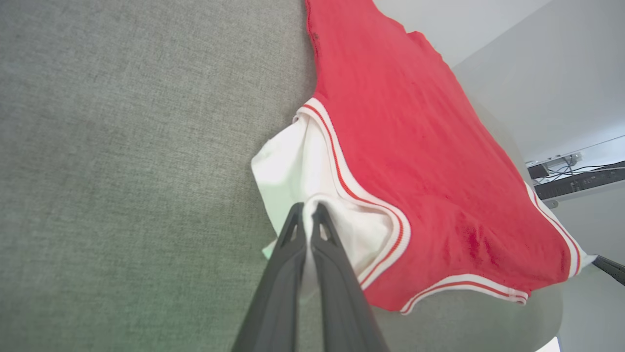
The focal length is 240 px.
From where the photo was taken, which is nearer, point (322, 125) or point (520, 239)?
point (322, 125)

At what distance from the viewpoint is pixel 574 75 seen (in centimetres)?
71.7

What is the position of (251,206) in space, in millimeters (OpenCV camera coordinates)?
(-37, 12, 144)

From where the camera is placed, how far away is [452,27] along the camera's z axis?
0.569 m

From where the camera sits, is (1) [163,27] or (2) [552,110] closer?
(1) [163,27]

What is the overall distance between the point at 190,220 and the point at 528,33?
0.910 m

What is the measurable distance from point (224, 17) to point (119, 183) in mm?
137

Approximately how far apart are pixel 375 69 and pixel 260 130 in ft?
0.493

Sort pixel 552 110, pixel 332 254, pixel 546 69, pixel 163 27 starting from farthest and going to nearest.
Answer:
pixel 552 110 > pixel 546 69 > pixel 163 27 > pixel 332 254

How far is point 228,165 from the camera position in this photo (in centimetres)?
14.1

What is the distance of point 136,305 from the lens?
0.348ft

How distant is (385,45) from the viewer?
0.259 m

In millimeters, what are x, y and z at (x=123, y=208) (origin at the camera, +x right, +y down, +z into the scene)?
(-89, 10, 111)

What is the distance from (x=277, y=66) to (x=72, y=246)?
164mm

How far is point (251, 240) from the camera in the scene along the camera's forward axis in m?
0.140

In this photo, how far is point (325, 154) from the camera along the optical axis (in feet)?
0.502

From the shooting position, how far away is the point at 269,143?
0.490ft

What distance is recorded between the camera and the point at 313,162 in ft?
0.477

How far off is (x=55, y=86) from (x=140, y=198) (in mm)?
66

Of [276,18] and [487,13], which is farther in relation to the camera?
[487,13]

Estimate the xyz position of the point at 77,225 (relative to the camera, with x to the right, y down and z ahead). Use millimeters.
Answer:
(-103, 17, 100)

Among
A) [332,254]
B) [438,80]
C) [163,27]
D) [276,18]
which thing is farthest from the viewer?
[438,80]

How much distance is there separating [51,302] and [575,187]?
1.678 m
